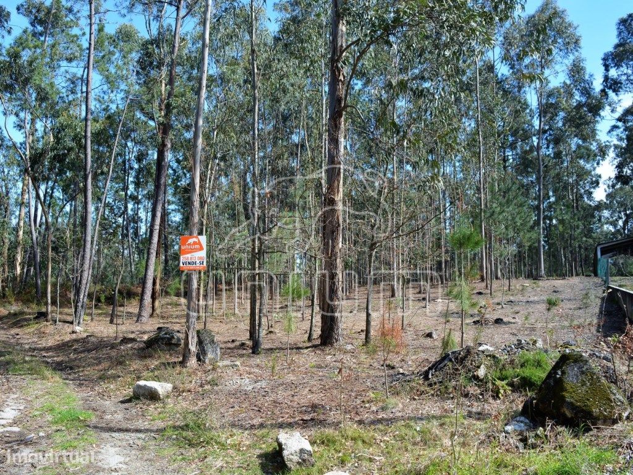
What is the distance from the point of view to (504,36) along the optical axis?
14359 millimetres

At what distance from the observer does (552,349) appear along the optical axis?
6.53 meters

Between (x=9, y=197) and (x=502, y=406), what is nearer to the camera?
(x=502, y=406)

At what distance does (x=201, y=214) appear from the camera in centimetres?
1023

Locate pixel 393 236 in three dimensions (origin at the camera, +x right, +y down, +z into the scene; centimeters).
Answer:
(137, -2, 798)

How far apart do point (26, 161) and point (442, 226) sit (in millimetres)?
15227

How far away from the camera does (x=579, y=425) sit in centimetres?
394

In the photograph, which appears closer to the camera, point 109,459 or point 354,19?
point 109,459

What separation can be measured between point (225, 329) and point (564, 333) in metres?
9.09

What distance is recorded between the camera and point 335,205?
9.09 metres

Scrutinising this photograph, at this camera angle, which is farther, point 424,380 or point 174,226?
point 174,226

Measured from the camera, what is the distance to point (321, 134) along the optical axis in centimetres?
1744

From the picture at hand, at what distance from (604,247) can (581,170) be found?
24619mm

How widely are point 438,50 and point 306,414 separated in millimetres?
6595

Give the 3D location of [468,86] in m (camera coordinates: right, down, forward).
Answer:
(7.04, -6.98, 20.70)

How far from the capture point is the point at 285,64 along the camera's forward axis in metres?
14.9

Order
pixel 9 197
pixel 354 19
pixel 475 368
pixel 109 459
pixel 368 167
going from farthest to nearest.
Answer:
pixel 9 197 → pixel 368 167 → pixel 354 19 → pixel 475 368 → pixel 109 459

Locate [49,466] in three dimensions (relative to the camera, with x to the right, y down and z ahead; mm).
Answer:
(-2451, 2094, 4094)

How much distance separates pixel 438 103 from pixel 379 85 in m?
5.96

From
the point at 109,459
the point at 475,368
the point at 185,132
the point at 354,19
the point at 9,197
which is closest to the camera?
the point at 109,459

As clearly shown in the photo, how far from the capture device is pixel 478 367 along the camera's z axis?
5.55 metres

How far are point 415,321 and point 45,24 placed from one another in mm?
21252

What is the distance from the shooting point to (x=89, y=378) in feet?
26.0
